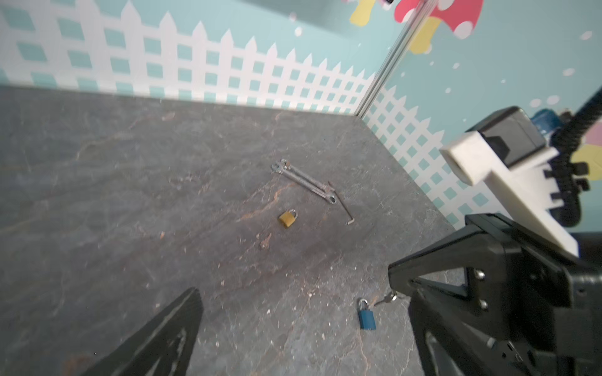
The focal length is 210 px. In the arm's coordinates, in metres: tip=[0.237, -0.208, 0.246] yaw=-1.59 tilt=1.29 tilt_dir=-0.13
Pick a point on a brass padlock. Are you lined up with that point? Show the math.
Brass padlock: pixel (287, 218)
Where the gripper would land if lowered straight down: (228, 372)
Offset right in the image ≈ 0.057 m
Offset up in the image ≈ 0.212 m
Image right, in the arm's axes = (cos(yaw), sin(yaw)) = (cos(-1.59), sin(-1.59)) = (-0.019, -1.000)
Image up, in the arm's axes = (-sin(yaw), cos(yaw)) = (1.000, -0.019)
Move = offset right · image right + offset up · image up = 0.057 · (-0.019, -1.000) + 0.212 · (1.000, -0.019) = (0.211, -0.061) m
Target = tip + move = (0.237, -0.208) + (0.211, -0.061) = (0.448, -0.269) m
Distance to move = √(0.211² + (-0.061)²) = 0.220 m
Lined up (within 0.02 m)? 0.220 ≥ 0.02, so no
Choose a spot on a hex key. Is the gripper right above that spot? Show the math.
Hex key: pixel (344, 206)
Where the gripper would land if lowered straight down: (228, 372)
Offset right in the image ≈ 0.197 m
Offset up in the image ≈ 0.287 m
Image right, in the arm's axes = (cos(yaw), sin(yaw)) = (cos(-1.59), sin(-1.59)) = (-0.019, -1.000)
Image up, in the arm's axes = (-sin(yaw), cos(yaw)) = (1.000, -0.019)
Move = offset right · image right + offset up · image up = 0.197 · (-0.019, -1.000) + 0.287 · (1.000, -0.019) = (0.283, -0.202) m
Target = tip + move = (0.237, -0.208) + (0.283, -0.202) = (0.520, -0.410) m
Distance to move = √(0.283² + (-0.202)²) = 0.348 m
Lined up (within 0.02 m)? 0.348 ≥ 0.02, so no
